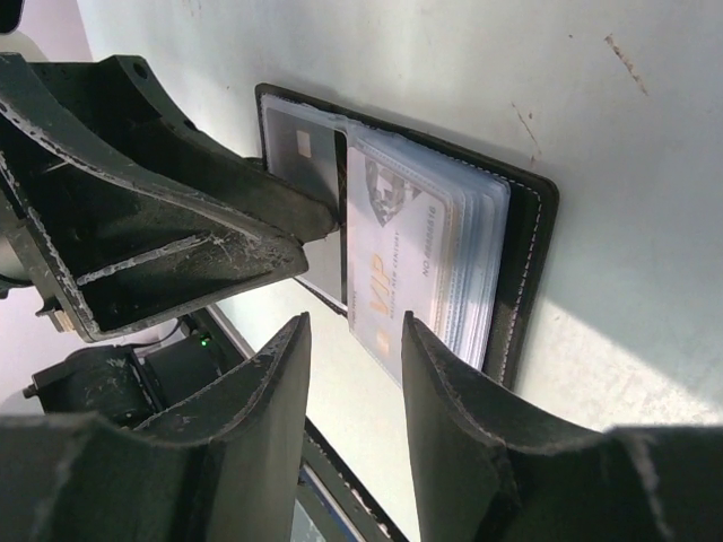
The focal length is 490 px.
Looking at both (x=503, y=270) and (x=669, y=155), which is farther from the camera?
(x=503, y=270)

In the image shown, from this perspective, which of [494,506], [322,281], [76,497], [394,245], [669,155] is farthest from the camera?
[322,281]

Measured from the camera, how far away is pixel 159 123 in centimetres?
20.7

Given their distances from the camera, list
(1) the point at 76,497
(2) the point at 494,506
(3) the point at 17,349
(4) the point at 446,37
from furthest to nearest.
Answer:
(3) the point at 17,349
(4) the point at 446,37
(2) the point at 494,506
(1) the point at 76,497

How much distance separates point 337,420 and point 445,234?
0.203 metres

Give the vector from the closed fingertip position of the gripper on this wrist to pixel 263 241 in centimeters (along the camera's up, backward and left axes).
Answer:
(2.7, -2.3, 3.2)

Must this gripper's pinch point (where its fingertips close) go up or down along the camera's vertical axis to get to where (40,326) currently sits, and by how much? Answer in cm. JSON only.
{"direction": "down", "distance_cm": 6.0}

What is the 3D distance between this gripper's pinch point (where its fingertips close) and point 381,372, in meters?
0.098

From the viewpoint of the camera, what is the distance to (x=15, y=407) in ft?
1.217

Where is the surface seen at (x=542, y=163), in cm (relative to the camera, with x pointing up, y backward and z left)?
(2.9, -13.0, -4.8)

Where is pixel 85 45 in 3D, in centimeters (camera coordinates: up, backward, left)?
(24.4, -52.0, 29.9)

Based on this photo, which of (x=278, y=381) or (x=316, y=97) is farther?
(x=316, y=97)

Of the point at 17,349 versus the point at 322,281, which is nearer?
the point at 322,281

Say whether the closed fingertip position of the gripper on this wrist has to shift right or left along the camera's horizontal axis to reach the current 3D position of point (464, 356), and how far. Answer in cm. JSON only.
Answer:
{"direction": "right", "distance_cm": 3.6}

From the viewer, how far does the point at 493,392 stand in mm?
89

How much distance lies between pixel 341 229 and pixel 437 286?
0.069m

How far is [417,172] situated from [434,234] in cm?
2.0

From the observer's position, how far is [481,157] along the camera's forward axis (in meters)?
0.143

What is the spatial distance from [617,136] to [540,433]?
0.256 ft

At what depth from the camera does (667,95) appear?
3.97 inches

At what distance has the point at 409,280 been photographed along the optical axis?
16.7 cm

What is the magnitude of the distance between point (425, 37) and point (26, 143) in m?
0.137

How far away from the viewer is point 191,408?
3.14 inches

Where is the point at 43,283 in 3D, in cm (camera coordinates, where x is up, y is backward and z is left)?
(-0.5, -18.0, 11.9)

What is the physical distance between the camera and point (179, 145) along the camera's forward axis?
0.686ft

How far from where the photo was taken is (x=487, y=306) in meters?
0.147
